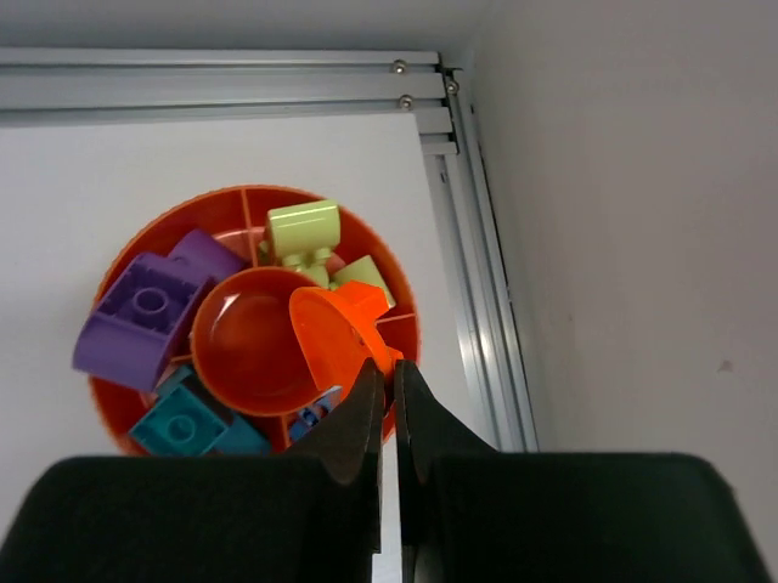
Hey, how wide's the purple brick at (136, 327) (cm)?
roughly 3.4 centimeters
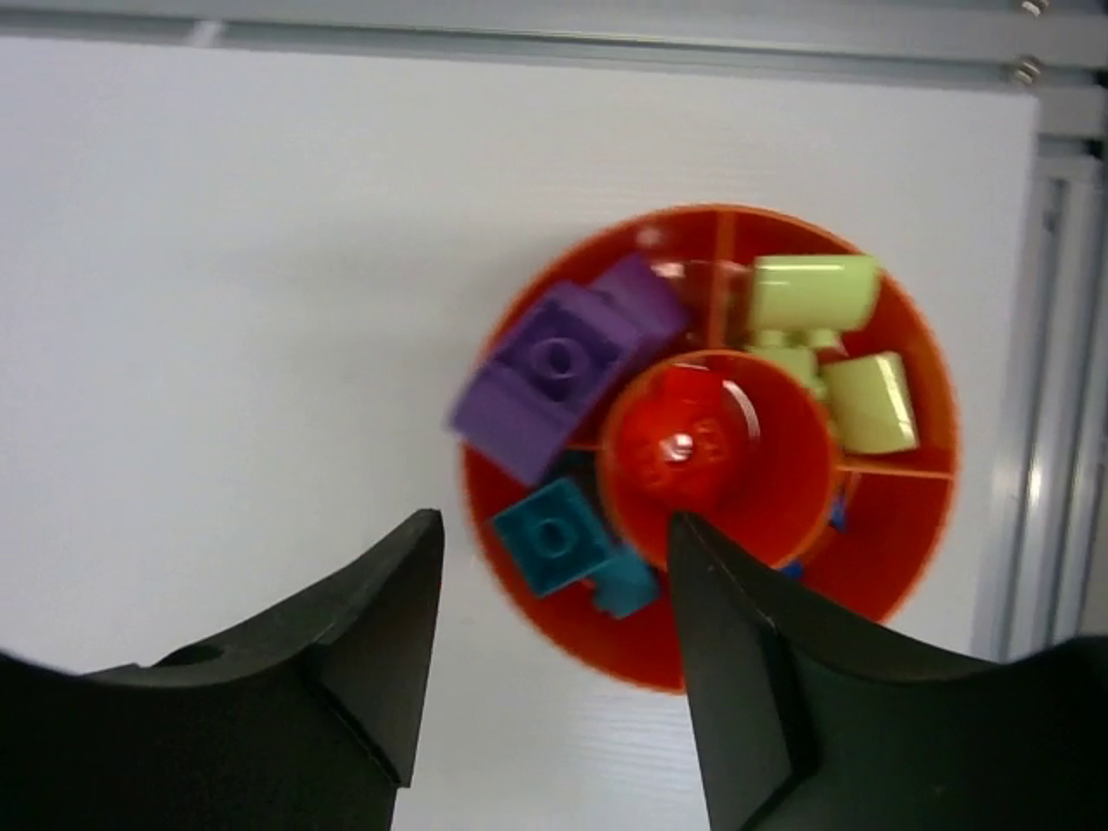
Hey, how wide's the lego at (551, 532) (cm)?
roughly 3.2 centimeters
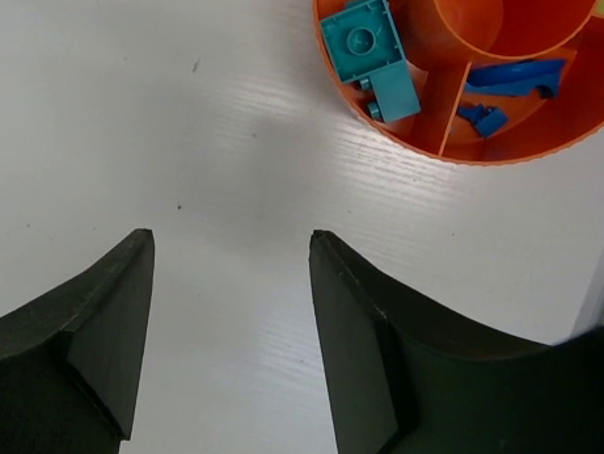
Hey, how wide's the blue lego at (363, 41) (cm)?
roughly 3.2 centimeters
